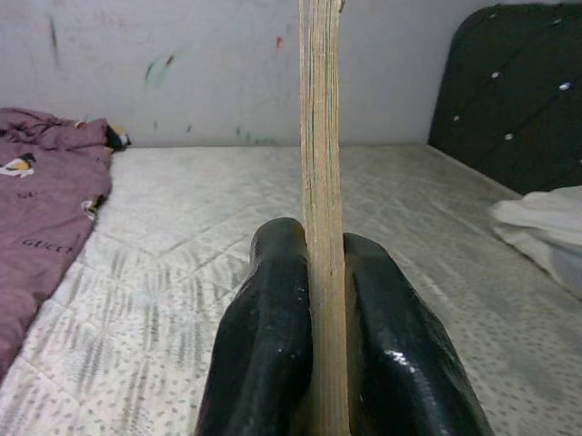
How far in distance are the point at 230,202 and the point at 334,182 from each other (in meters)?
0.956

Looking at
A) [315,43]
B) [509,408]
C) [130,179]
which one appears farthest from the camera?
[130,179]

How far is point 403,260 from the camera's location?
83.3cm

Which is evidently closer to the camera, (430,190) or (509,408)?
(509,408)

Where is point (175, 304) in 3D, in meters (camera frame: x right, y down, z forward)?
(-0.207, 0.158, 0.658)

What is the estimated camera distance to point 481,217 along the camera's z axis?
1.056 meters

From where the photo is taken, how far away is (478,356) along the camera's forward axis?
0.601 m

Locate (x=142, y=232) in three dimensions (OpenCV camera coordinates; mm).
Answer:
(-351, 37, 864)

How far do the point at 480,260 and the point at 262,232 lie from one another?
2.953 feet

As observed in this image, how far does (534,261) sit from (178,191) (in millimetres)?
947

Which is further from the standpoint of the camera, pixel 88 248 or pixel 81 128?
pixel 81 128

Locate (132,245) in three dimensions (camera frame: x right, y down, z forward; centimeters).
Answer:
(-35.3, 6.5, 81.3)

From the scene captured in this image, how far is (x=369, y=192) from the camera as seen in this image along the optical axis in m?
1.157

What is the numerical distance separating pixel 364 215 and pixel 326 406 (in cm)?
95.8

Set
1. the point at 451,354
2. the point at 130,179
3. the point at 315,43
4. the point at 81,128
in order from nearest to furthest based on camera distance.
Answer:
the point at 451,354
the point at 315,43
the point at 130,179
the point at 81,128

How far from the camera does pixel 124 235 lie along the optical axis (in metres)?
0.844

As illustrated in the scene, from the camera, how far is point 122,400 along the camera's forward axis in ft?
1.622

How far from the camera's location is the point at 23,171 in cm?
101.4

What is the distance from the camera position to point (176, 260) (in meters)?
0.775

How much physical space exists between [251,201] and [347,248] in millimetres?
964

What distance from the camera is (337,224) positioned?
3.20 inches

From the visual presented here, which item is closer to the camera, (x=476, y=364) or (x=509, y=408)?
(x=509, y=408)

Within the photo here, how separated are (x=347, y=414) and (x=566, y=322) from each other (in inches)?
32.39
